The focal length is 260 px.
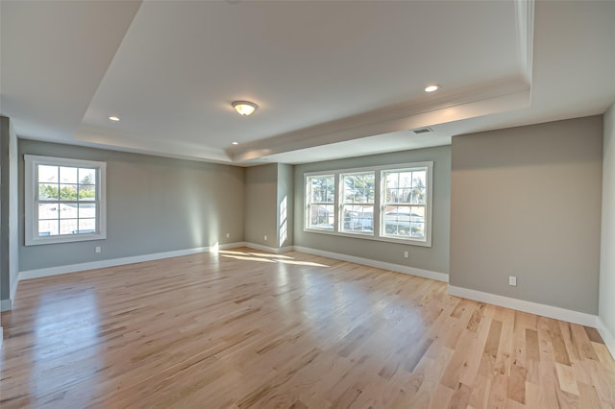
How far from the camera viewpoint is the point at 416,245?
4.90 m

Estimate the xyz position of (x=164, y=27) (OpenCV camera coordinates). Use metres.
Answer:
(-1.03, -1.28, 1.88)

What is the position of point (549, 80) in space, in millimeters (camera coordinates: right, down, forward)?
(2000, -1030, 2158)

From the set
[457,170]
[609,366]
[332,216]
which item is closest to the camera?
[609,366]

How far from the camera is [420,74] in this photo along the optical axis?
2.56m

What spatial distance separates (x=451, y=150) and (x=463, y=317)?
8.28 ft

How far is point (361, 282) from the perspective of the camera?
14.7ft

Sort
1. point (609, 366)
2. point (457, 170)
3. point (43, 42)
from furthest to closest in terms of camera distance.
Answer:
point (457, 170), point (609, 366), point (43, 42)

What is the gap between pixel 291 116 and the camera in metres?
3.88

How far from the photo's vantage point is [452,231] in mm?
3932

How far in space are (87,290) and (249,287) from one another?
2.41m

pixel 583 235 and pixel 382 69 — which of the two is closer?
pixel 382 69

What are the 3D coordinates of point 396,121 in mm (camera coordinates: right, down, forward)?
(1233, -1153, 3619)

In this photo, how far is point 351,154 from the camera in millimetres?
5469

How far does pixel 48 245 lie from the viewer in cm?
468

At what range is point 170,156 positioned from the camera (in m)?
5.95

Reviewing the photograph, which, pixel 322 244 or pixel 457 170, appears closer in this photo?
pixel 457 170

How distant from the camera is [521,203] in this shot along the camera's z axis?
338cm

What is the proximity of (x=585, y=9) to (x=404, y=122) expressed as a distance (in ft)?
7.18

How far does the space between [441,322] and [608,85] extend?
2725mm

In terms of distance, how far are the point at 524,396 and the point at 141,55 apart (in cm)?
403

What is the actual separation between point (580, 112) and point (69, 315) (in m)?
6.29

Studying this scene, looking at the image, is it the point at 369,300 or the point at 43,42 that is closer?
the point at 43,42
